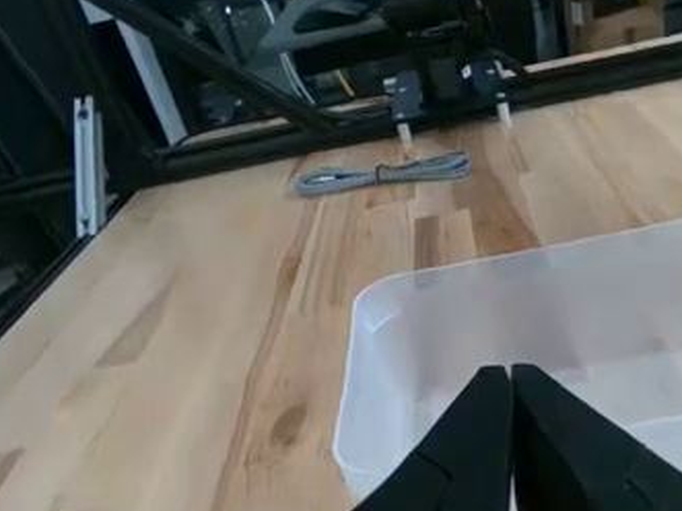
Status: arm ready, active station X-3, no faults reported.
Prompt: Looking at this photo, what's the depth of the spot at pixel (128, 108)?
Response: 78.7 cm.

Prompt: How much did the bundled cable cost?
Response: Can't tell from the photo.

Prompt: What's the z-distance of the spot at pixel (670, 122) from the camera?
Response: 58.4 cm.

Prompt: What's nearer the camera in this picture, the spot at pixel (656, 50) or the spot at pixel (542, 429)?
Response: The spot at pixel (542, 429).

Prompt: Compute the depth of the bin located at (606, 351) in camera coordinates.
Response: 33.4 cm.

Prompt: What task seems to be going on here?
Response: The gripper is over a plastic bin on a table, perhaps to put something in it or take something out, but the exact task isn't clear.

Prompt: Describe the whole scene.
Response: A dark gripper reaches over a translucent white plastic bin on a wooden tabletop. A bundled grey cable lies farther back on the table. Behind it are black frame bars and a dark, cluttered background.

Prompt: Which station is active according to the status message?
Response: The active station is X-3.

